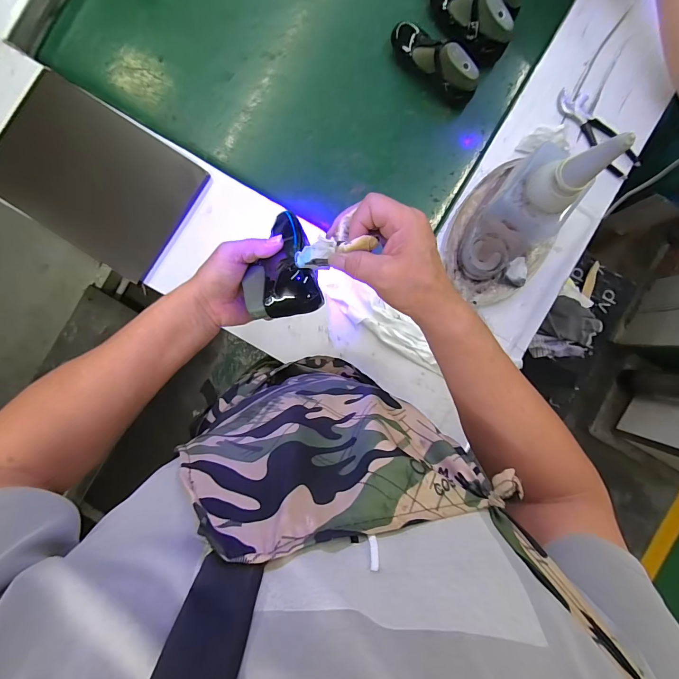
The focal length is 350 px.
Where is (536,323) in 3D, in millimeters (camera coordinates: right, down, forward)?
(369, -30, 654)

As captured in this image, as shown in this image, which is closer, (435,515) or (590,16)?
(435,515)

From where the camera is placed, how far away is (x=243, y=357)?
1.421m

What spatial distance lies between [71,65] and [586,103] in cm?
101.6

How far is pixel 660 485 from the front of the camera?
135.6 centimetres

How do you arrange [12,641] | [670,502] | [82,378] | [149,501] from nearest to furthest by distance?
1. [12,641]
2. [149,501]
3. [82,378]
4. [670,502]

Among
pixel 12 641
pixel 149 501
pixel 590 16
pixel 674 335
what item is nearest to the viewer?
pixel 12 641

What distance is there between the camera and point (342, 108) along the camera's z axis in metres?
0.692

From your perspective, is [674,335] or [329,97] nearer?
[329,97]

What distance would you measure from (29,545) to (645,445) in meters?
1.792

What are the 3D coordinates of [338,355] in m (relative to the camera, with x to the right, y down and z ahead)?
(-0.002, 0.030, 0.646)

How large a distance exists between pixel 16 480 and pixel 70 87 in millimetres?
682

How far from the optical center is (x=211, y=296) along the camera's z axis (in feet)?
1.241

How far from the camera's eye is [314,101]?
694 millimetres

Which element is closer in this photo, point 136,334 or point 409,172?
point 136,334

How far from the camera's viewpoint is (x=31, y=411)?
0.990ft

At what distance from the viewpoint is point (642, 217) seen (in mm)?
1057

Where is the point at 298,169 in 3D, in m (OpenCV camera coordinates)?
(-0.083, -0.342, 0.705)

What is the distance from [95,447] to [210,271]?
0.204m

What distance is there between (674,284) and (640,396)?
411 millimetres

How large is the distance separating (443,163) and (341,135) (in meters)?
0.211

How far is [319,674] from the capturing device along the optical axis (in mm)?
128

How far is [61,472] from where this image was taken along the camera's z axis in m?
0.312
